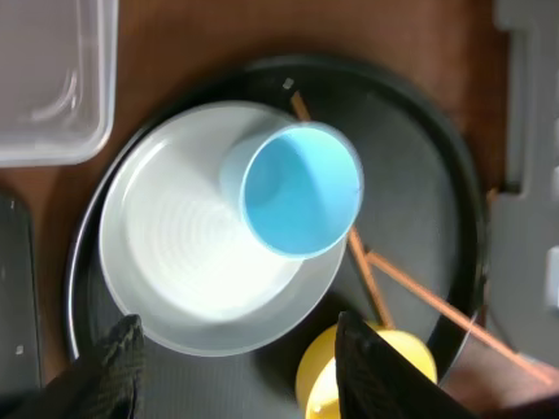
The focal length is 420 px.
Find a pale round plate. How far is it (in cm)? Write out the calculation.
Pixel: (218, 295)
Opposite edges: (167, 122), (258, 345)
Size in pixels = sqrt((258 - 167)^2 + (345 - 122)^2) = 241 px
True size: about 18.6 cm
Depth = focal length * true size / size in pixels = 420 * 18.6 / 241 = 32.4 cm
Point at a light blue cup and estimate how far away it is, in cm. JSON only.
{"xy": [289, 173], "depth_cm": 32.6}
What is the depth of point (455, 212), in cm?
39.3
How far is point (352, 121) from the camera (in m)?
0.35
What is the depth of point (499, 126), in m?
0.40
